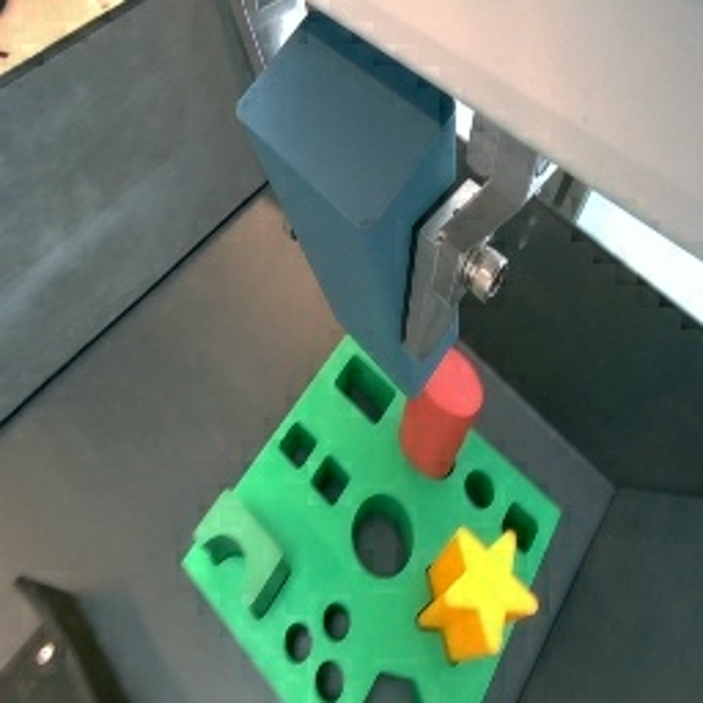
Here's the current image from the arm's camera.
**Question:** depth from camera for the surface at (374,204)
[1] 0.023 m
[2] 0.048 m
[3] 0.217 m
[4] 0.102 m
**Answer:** 4

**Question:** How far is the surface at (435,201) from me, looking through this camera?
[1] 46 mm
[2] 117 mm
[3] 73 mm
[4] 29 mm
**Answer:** 2

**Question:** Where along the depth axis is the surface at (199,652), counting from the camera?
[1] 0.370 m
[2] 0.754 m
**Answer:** 1

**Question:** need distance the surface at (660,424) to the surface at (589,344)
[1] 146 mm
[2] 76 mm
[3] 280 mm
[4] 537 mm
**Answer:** 2

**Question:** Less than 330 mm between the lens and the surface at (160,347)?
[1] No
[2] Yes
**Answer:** 1

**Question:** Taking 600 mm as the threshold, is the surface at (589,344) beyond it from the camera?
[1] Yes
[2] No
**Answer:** 2

